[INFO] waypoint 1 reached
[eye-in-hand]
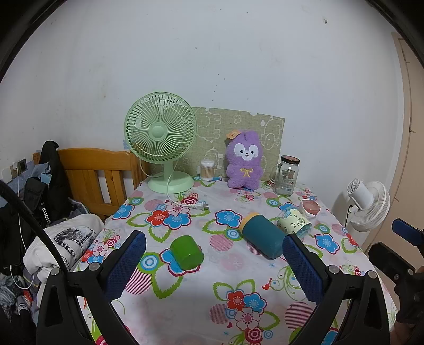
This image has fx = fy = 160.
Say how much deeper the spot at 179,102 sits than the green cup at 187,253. 0.136m
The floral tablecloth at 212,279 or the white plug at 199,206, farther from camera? The white plug
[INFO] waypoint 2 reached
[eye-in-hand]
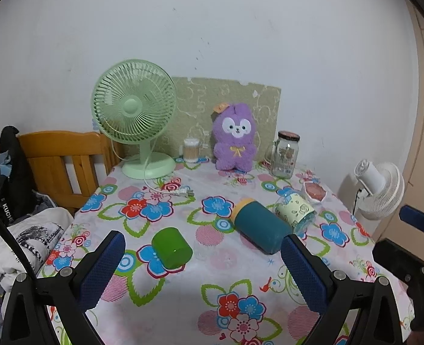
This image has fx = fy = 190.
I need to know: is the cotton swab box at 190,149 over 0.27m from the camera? Yes
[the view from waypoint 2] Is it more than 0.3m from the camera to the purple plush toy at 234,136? Yes
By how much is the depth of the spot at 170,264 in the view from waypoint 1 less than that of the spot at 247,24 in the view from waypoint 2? 0.192m
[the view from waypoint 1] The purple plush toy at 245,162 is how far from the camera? 0.568m
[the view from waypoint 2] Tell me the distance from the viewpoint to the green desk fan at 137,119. 0.395m
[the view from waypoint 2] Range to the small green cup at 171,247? 0.245m
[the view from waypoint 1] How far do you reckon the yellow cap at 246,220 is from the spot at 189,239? 0.140m
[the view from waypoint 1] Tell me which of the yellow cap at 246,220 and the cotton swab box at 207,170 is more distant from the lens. The cotton swab box
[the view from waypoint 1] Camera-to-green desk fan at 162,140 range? 0.422m
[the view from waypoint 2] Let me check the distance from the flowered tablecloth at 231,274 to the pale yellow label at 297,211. 0.171m
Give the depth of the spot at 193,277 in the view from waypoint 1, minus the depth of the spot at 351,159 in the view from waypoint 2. -0.464m
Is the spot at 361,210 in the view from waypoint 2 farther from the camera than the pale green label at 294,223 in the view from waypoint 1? Yes
